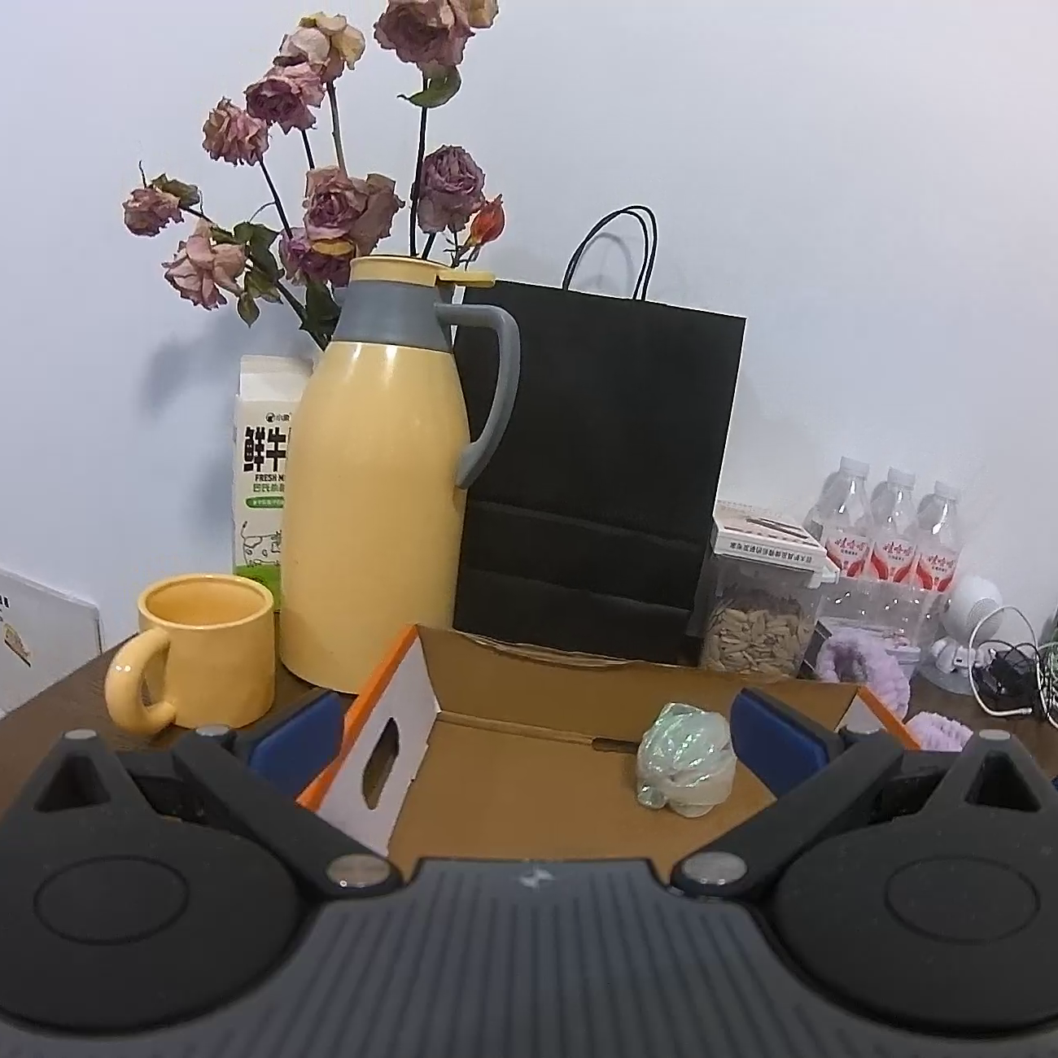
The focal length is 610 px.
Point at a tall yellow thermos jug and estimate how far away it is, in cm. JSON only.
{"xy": [386, 461], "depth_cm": 38.9}
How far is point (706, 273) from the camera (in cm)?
57.2
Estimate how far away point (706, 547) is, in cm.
51.8
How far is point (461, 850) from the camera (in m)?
0.290
